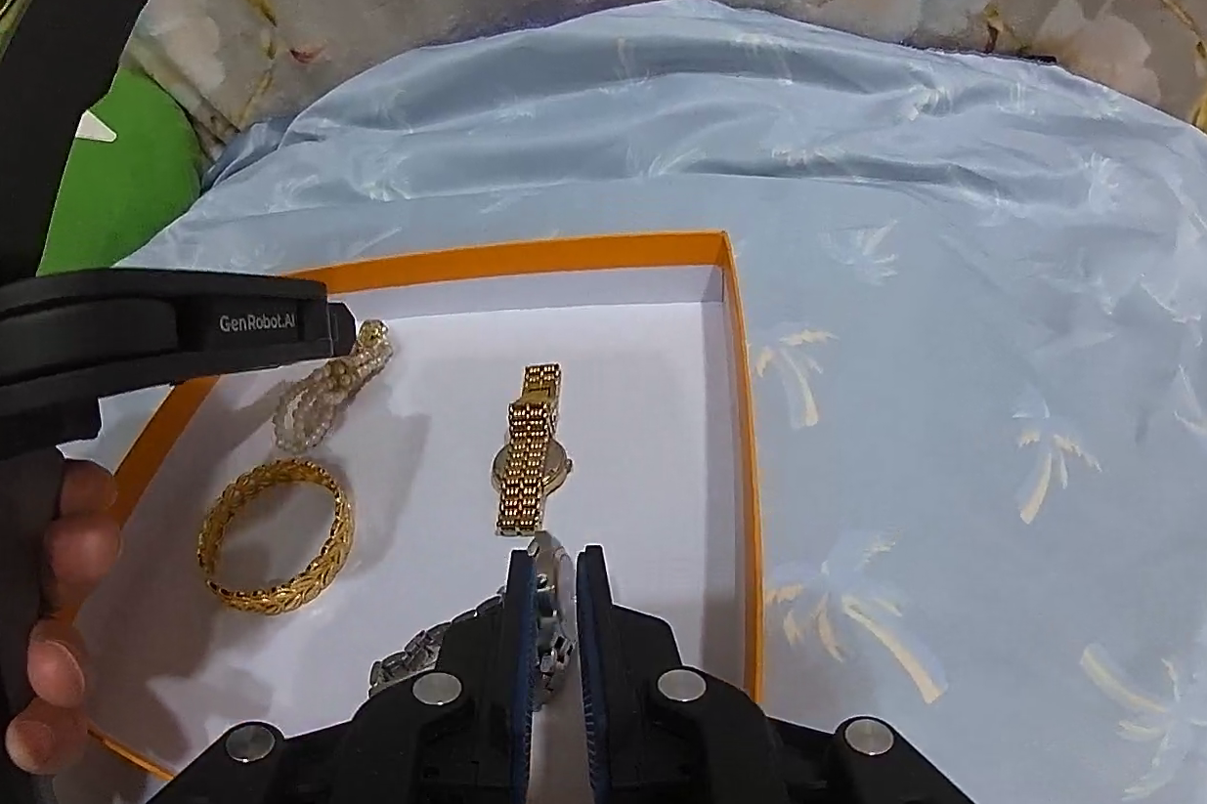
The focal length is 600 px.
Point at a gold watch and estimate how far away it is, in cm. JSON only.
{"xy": [533, 449], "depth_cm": 18.0}
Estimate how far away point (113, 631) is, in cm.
16.3
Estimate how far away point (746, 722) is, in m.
0.07
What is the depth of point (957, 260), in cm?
21.5
